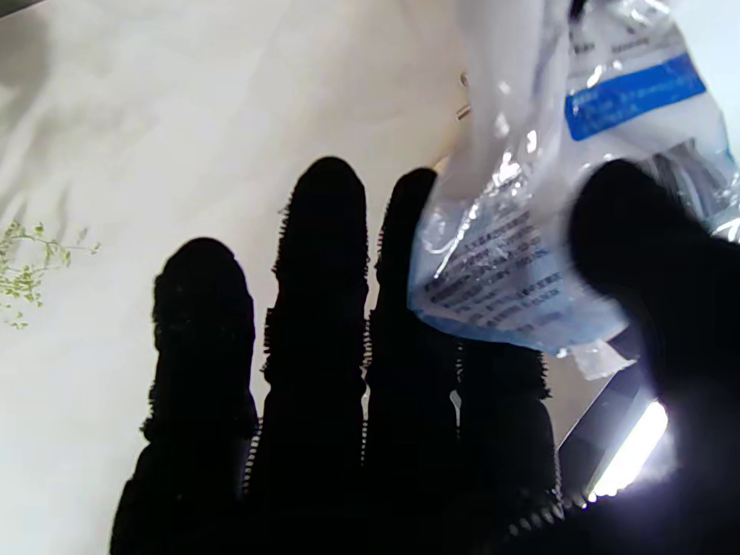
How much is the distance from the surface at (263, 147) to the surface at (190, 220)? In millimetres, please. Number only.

143

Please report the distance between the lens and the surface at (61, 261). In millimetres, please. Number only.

541

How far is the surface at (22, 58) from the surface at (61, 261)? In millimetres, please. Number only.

229

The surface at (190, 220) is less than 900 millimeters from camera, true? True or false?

true

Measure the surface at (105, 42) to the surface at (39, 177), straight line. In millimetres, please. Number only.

178

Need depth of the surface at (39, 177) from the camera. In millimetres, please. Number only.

517

